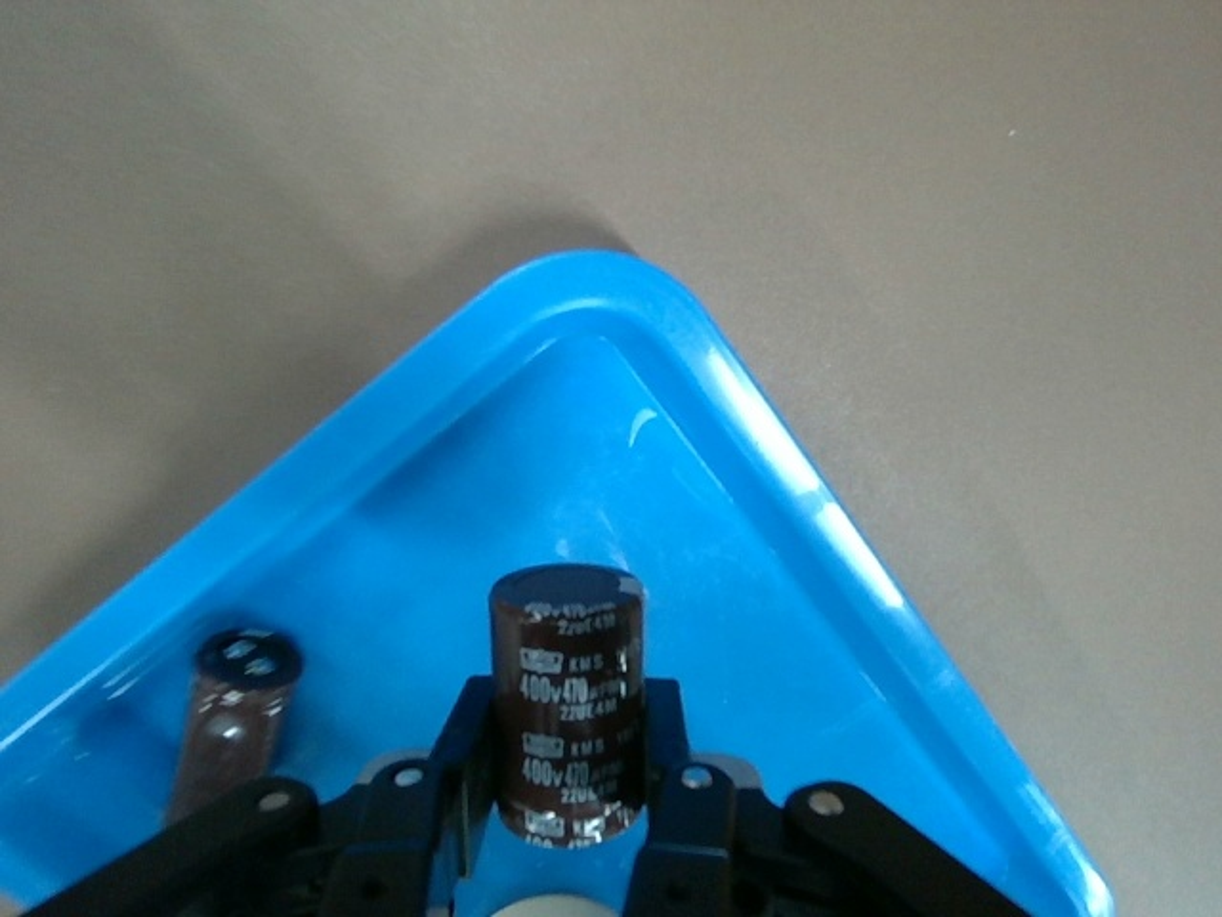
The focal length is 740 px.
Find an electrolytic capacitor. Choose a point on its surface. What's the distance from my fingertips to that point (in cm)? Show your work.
Where the fingertips would meet: pixel (570, 746), depth ~ 16.4 cm
Electrolytic capacitor: pixel (568, 698), depth ~ 12.7 cm
Ahead = object depth - fingertip depth = 12.7 - 16.4 = -3.7 cm
Right of the fingertips ~ 0.2 cm
Down from the fingertips ~ -2.2 cm
Total distance = sqrt(ahead**2 + right**2 + down**2) = sqrt((-3.7)**2 + 0.2**2 + (-2.2)**2) = 4.3 cm
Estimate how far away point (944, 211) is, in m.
0.209
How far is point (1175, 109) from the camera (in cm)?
20.7
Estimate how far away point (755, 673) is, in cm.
25.0
